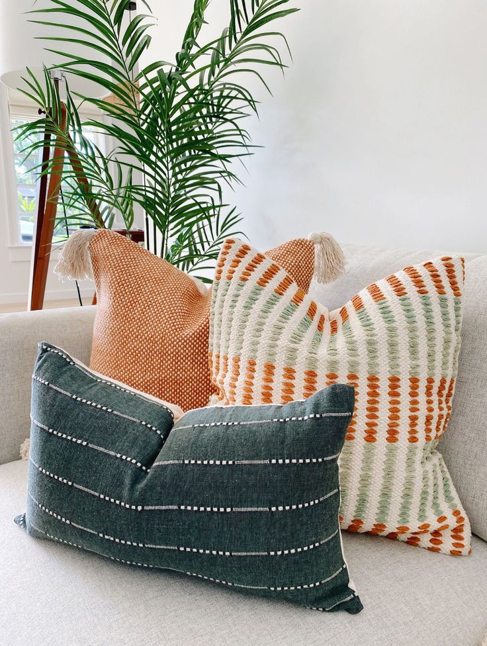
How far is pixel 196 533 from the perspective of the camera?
0.59 meters

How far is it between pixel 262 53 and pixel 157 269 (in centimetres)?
104

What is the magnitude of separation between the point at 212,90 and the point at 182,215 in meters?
0.35

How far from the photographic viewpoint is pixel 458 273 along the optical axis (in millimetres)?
757

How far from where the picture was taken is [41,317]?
112 cm

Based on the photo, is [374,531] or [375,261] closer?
[374,531]

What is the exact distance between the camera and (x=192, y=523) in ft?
1.94

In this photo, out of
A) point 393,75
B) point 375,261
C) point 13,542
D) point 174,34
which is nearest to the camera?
point 13,542

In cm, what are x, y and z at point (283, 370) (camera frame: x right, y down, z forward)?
(6, 7, 72)

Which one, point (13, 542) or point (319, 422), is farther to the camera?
point (13, 542)

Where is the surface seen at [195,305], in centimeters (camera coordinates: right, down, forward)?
(-9, -3, 94)

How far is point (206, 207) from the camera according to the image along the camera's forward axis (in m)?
1.48

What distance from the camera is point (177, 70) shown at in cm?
133

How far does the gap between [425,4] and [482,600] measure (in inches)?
45.9

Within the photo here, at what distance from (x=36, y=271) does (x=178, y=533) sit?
1.68 m

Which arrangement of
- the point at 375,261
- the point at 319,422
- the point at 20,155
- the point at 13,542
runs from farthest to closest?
the point at 20,155 > the point at 375,261 > the point at 13,542 > the point at 319,422

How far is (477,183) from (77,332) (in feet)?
3.00

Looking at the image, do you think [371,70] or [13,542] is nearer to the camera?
[13,542]

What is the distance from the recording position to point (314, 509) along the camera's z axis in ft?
1.92

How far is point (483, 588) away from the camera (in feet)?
2.23

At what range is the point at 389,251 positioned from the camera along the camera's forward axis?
102cm

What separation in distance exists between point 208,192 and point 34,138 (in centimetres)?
276

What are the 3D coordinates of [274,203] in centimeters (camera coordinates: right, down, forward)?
(10, -39, 168)
